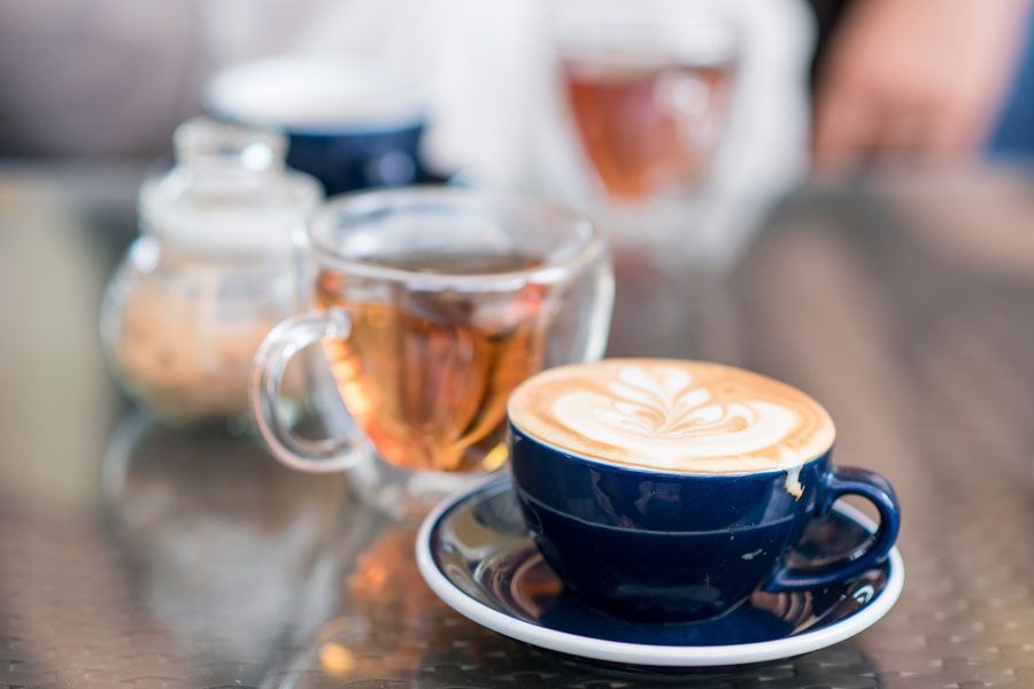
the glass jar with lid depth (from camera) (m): 0.777
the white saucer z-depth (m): 0.621
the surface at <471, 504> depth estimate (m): 0.675
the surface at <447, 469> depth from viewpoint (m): 0.720
